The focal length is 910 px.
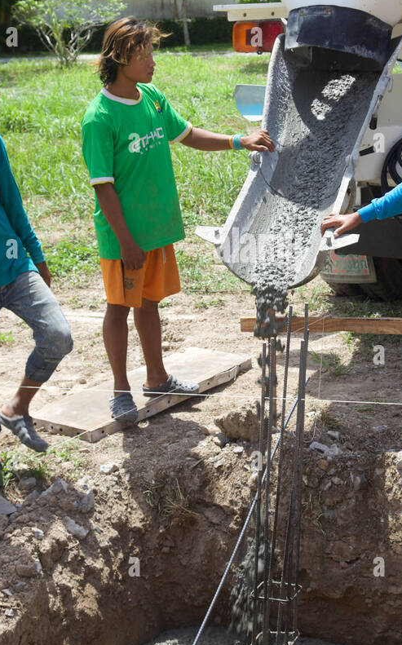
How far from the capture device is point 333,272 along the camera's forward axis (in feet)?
19.0

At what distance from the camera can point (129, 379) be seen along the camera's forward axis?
4.95 meters

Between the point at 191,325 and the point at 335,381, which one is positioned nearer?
the point at 335,381

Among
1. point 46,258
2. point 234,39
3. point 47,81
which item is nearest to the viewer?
point 234,39

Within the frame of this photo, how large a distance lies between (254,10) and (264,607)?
3199 millimetres

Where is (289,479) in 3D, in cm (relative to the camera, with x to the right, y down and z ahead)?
(42, 74, 434)

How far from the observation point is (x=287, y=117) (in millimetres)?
4717

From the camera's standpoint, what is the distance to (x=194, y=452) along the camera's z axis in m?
4.34

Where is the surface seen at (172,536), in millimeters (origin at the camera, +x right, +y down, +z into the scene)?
(-132, 1006, 4335)

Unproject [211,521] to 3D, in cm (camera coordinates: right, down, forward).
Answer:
(5, 93, 433)

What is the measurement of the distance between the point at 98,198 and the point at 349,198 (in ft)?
4.64

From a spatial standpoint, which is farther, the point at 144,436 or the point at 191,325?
the point at 191,325

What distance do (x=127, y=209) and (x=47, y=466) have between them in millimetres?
1227

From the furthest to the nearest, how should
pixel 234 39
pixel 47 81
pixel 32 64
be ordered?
pixel 32 64 → pixel 47 81 → pixel 234 39

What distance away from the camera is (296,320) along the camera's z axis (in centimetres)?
428

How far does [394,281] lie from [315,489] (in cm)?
199

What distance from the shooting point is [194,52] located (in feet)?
86.5

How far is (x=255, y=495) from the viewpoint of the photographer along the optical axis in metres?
4.15

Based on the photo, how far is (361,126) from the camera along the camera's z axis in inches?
173

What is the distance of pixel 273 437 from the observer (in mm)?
4359

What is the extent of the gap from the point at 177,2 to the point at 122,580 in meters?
30.4

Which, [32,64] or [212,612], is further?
[32,64]

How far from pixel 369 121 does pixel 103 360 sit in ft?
6.92
